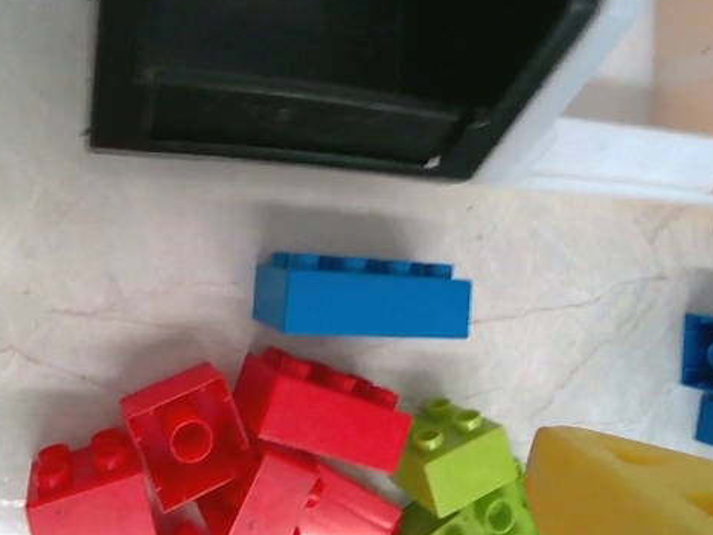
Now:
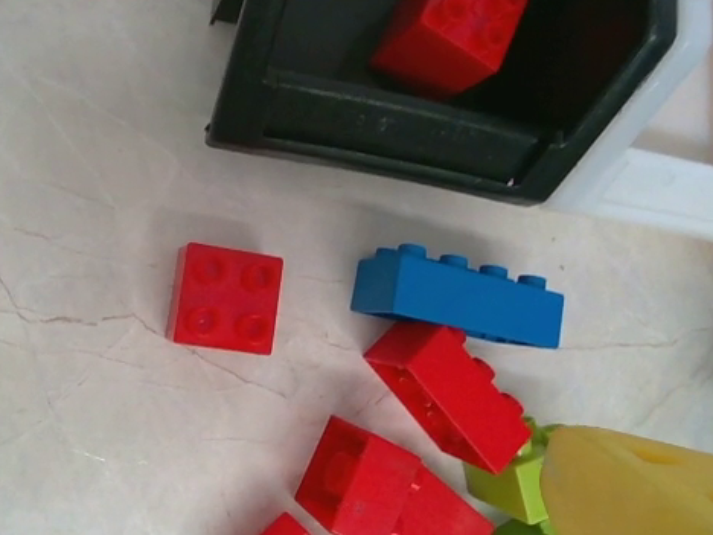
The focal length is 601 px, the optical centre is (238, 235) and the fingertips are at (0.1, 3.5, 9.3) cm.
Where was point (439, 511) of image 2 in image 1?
[344, 509]
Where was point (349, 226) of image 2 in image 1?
[246, 221]
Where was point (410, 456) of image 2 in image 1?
[306, 469]
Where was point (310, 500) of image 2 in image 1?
[211, 510]
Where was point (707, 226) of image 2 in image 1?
[640, 189]
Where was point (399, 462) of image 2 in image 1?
[296, 474]
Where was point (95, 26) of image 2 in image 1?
out of view
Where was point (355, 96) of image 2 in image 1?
[248, 88]
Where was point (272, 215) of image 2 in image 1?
[158, 221]
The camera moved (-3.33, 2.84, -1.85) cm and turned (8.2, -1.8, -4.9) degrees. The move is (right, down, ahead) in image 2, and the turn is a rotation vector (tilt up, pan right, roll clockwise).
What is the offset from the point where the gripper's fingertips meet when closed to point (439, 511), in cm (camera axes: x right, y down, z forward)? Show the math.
Match in image 1: (344, 509)
Lens distortion: small
With the camera's turn undone = (344, 509) rotated by (-8.2, 1.8, 4.9) degrees = (343, 633)
Parallax in y = 633 − 511 = 122 px
Pixels from centre = 633 − 235 = 398 px
Depth = (focal length × move down − pixels from centre × move ahead) ÷ parallax = (601 × 2.84 − 398 × (-1.85)) ÷ 122 = (1706.84 − (-736.3)) ÷ 122 = 2443.14 ÷ 122 = 20.0 cm
Right of the camera = (x − centre x) × depth ÷ focal length = (439 − 238) × 20.0 ÷ 601 = 6.7 cm
Down from the camera = (y − centre y) × depth ÷ focal length = (511 − 235) × 20.0 ÷ 601 = 9.2 cm
Offset = (right, down, depth) − fingertips = (6.7, 9.2, 20.0) − (0.1, 3.5, 9.3) = (6.6, 5.7, 10.7) cm
Between the fingers? no
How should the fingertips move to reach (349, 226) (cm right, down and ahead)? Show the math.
Match in image 1: (246, 221)
Lens distortion: small
With the camera's turn undone = (246, 221) rotated by (-8.2, 1.8, 4.9) degrees = (263, 309)
Parallax in x = 263 − 349 = -86 px
Pixels from centre = 263 − 238 = 25 px
Depth = (focal length × move right − pixels from centre × move ahead) ÷ parallax = (601 × (-3.33) − 25 × (-1.85)) ÷ (-86) = (-2001.33 − (-46.25)) ÷ (-86) = -1955.08 ÷ (-86) = 22.7 cm
Right of the camera = (x − centre x) × depth ÷ focal length = (349 − 238) × 22.7 ÷ 601 = 4.2 cm
Down from the camera = (y − centre y) × depth ÷ focal length = (226 − 235) × 22.7 ÷ 601 = -0.3 cm
Offset = (right, down, depth) − fingertips = (4.2, -0.3, 22.7) − (0.1, 3.5, 9.3) = (4.1, -3.8, 13.4) cm
Between the fingers? no
